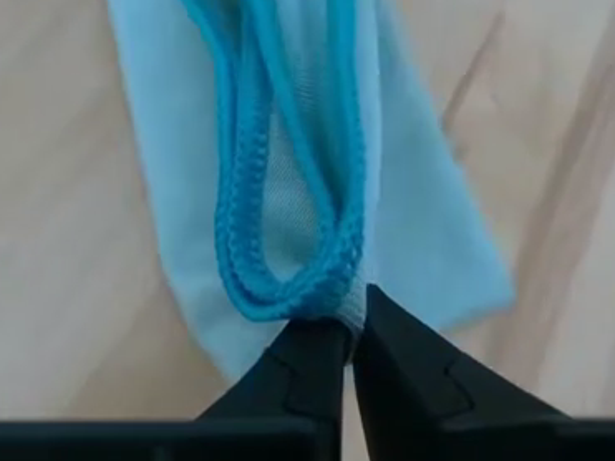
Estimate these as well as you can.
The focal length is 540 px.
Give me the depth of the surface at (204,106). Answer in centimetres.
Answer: 15.8
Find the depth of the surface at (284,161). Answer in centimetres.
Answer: 11.4
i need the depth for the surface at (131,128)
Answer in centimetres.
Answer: 15.7
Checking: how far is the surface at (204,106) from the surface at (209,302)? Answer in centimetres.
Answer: 5.8
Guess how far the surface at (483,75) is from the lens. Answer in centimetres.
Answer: 21.2
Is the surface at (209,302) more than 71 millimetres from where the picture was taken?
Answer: Yes
